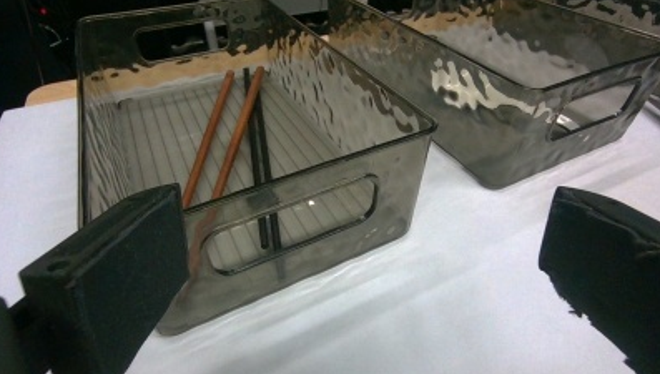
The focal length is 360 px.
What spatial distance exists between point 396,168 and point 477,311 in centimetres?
8.5

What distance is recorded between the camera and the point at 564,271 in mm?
76

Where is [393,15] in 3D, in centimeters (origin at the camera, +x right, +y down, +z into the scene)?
(7.6, -20.5, 42.9)

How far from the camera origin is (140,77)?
13.17 inches

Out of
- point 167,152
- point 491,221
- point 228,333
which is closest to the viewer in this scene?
point 228,333

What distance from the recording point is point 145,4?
4.742 feet

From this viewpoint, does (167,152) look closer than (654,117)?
Yes

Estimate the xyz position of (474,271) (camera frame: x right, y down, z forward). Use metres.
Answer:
(0.081, 0.048, 0.202)

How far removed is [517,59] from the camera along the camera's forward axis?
14.32 inches

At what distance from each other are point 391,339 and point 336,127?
0.158m

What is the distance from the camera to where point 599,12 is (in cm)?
35.9

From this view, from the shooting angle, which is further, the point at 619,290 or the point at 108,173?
the point at 108,173

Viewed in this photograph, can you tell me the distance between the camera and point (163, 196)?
7.6 centimetres

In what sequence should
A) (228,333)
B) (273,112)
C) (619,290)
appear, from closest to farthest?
(619,290) < (228,333) < (273,112)

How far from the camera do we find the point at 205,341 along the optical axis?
0.566 ft

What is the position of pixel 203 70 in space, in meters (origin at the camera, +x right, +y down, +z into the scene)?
(-0.126, -0.116, 0.359)

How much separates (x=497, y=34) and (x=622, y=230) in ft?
1.231

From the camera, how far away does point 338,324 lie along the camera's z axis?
17.9 cm

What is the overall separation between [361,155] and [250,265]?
0.073 metres

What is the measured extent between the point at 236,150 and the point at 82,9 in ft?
5.654

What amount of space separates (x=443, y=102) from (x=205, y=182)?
18.0cm

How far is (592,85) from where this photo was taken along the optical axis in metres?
0.221
